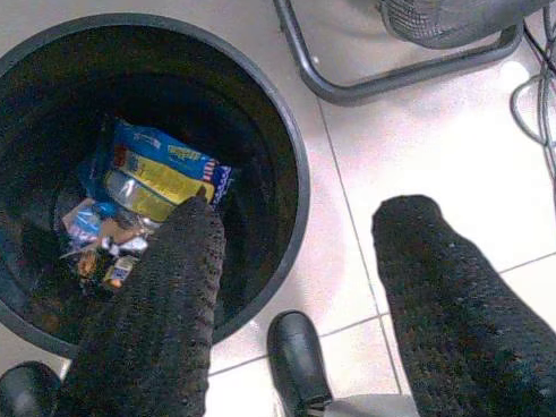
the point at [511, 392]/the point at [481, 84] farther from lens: point at [481, 84]
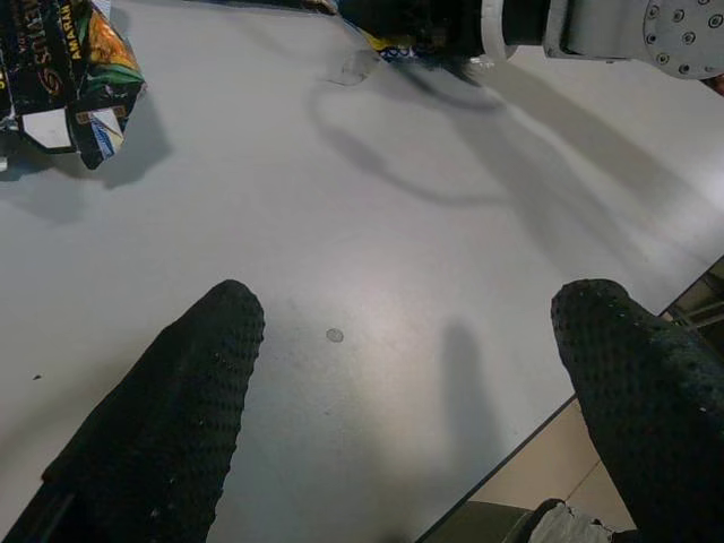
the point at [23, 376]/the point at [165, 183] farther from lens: point at [165, 183]
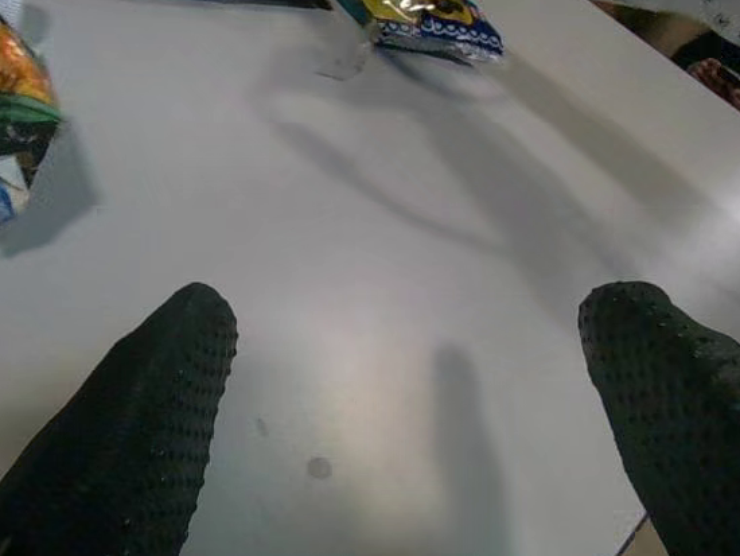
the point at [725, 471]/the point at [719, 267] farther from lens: point at [719, 267]
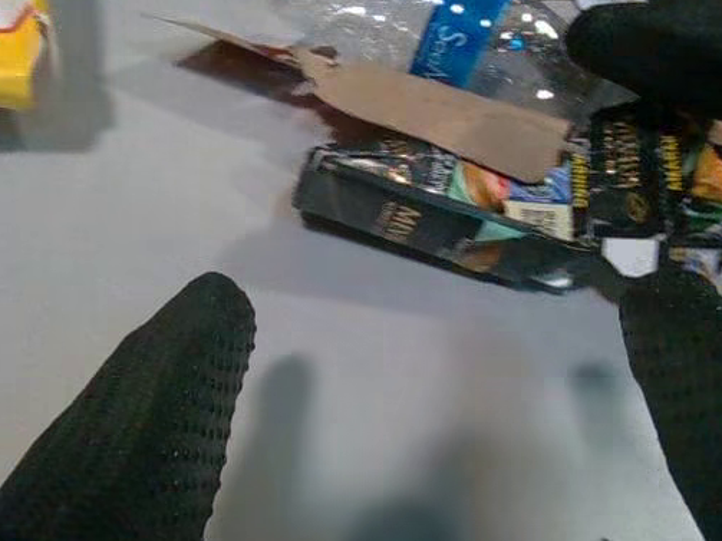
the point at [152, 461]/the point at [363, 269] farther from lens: point at [363, 269]
